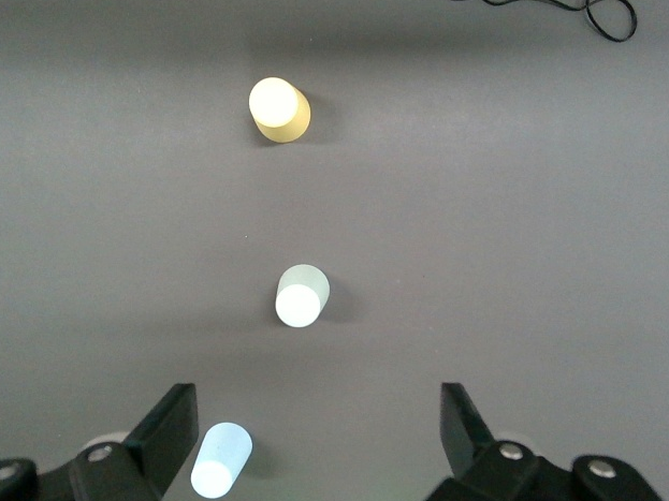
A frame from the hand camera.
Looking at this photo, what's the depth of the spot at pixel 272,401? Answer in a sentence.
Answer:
Measured from the camera, the spot at pixel 272,401 is 637 mm away.
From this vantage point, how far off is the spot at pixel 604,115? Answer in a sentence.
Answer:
The distance between the camera and the spot at pixel 604,115 comes out to 565 mm.
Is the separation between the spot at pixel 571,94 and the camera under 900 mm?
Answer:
Yes
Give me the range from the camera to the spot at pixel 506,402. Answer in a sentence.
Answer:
The camera is separated from the spot at pixel 506,402 by 633 mm.
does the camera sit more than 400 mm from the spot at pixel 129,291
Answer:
Yes
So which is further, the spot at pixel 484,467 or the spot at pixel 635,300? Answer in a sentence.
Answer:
Of the spot at pixel 484,467 and the spot at pixel 635,300, the one farther from the camera is the spot at pixel 635,300.
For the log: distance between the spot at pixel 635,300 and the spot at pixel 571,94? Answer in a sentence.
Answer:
The estimated distance from the spot at pixel 571,94 to the spot at pixel 635,300 is 315 mm.
